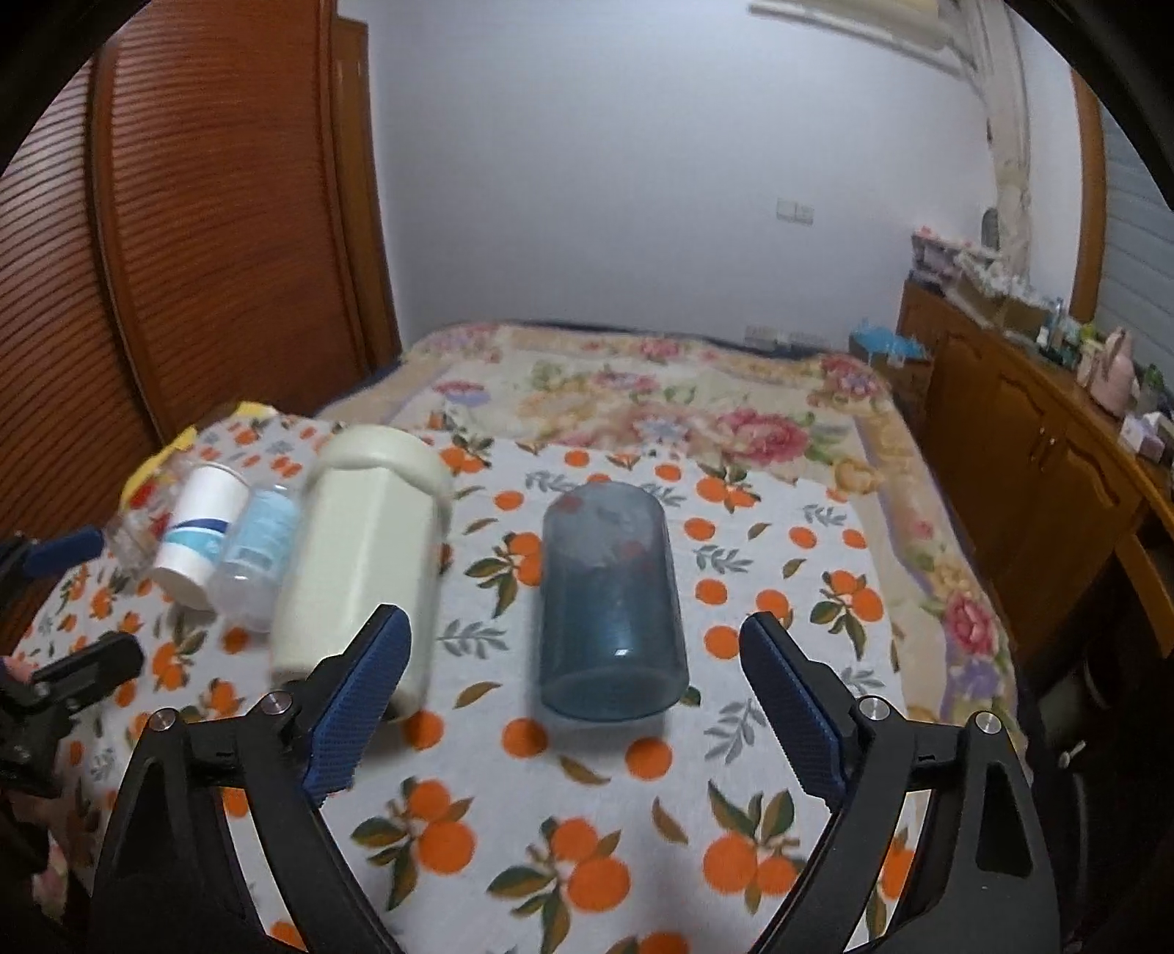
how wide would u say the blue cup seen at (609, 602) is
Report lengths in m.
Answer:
0.062 meters wide.
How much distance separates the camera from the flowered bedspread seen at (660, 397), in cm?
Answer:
I'd say 100.2 centimeters.
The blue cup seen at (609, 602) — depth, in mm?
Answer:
I'd estimate 174 millimeters.
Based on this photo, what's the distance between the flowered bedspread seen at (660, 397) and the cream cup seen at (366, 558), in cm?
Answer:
Best guess: 90.4 centimeters.
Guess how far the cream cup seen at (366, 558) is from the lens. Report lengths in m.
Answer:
The camera is 0.176 meters from the cream cup seen at (366, 558).
